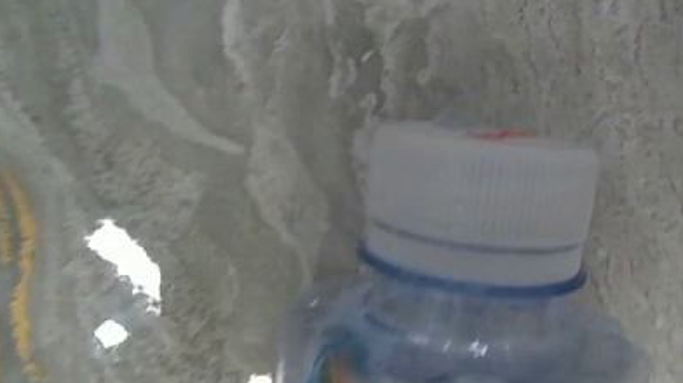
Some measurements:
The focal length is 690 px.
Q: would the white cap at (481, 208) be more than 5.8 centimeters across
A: no
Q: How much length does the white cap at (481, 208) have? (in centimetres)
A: roughly 4.2 centimeters
